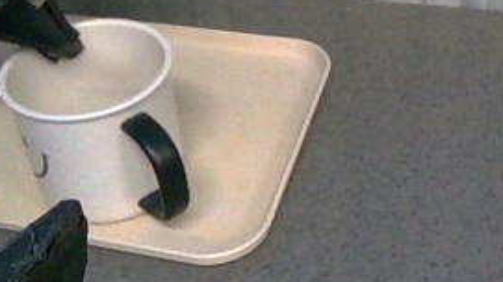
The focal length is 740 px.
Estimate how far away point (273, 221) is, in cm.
42.9
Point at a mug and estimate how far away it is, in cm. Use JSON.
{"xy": [78, 149], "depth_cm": 39.0}
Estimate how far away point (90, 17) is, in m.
0.646
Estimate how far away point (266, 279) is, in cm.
39.2
